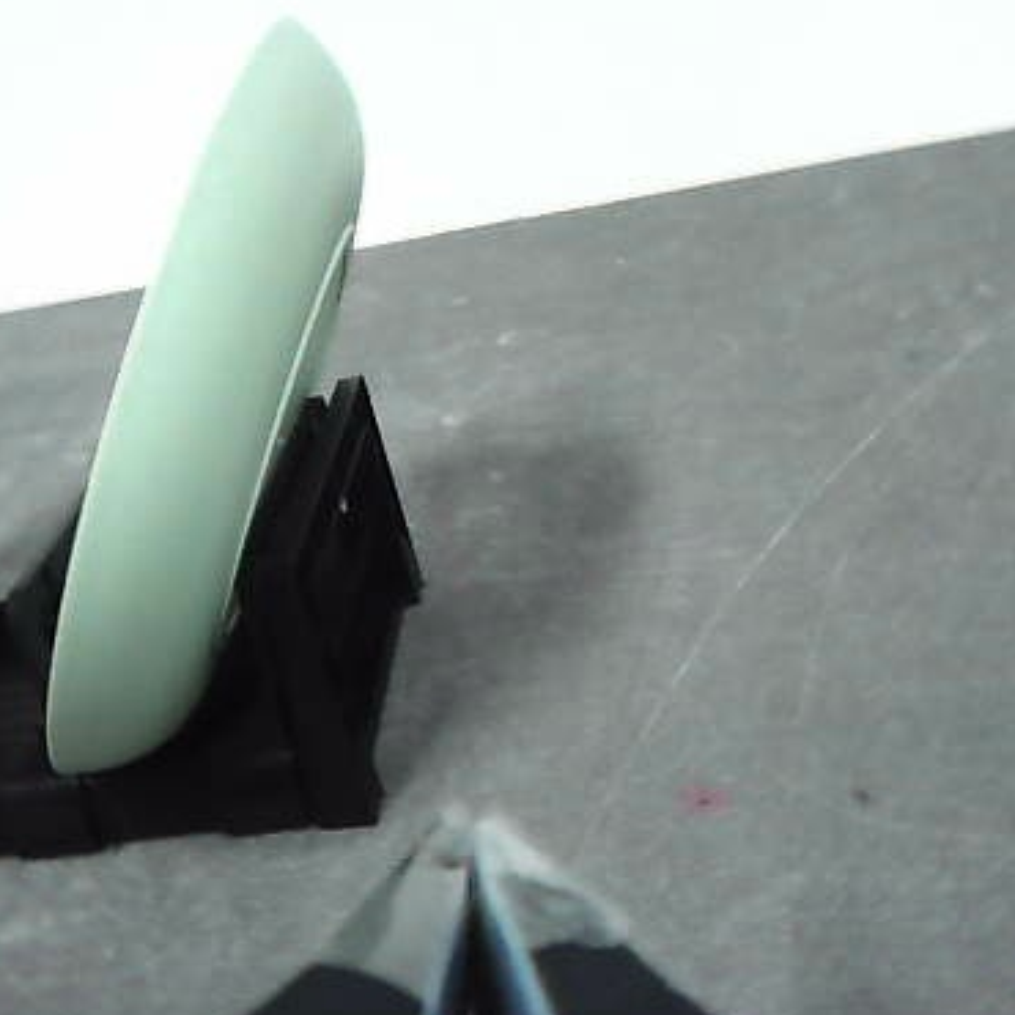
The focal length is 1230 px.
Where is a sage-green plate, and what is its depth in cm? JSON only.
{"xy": [237, 314], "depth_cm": 24.4}
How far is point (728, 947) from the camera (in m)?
0.268
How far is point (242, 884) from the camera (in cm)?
31.8
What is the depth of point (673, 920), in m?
0.278
